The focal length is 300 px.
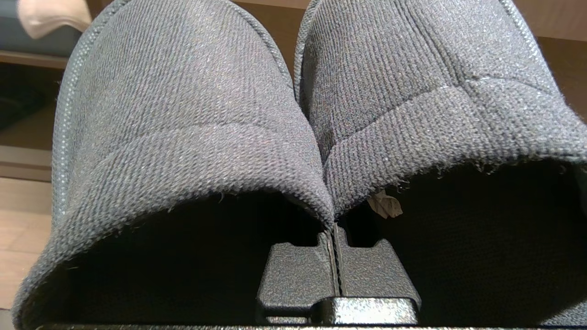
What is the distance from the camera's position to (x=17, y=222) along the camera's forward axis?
84.8 cm

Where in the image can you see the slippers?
[293,115]

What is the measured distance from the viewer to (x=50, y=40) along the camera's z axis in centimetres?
69.5

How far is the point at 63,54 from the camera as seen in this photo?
0.709 metres

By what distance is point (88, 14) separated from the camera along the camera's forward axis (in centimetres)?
68.1

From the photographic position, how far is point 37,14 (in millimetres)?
659

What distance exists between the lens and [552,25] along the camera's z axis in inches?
23.39
